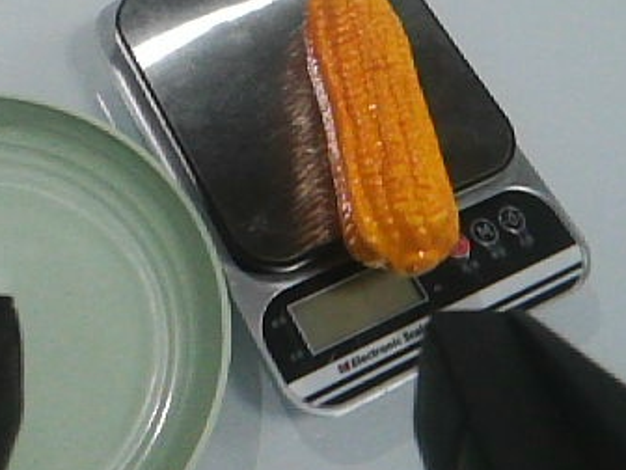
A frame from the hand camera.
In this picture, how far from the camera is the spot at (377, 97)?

Around 13.5 in.

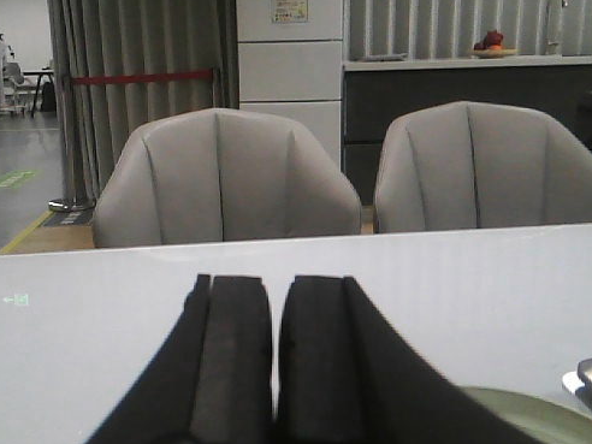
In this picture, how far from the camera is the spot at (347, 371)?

Around 3.6 in.

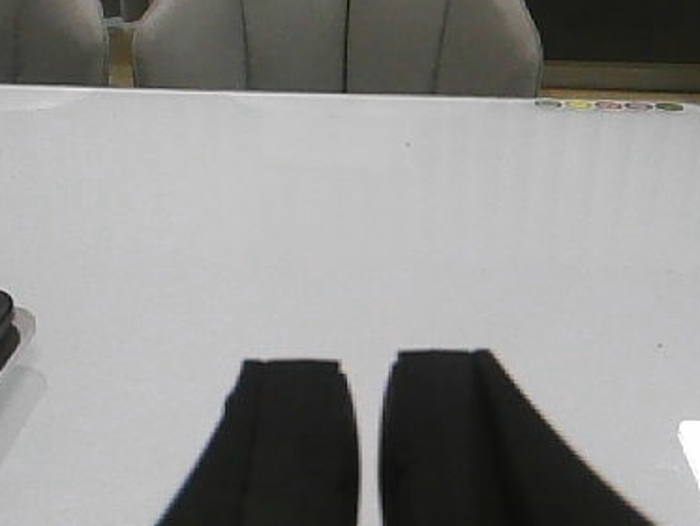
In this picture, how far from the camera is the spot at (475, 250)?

Around 23.3 in.

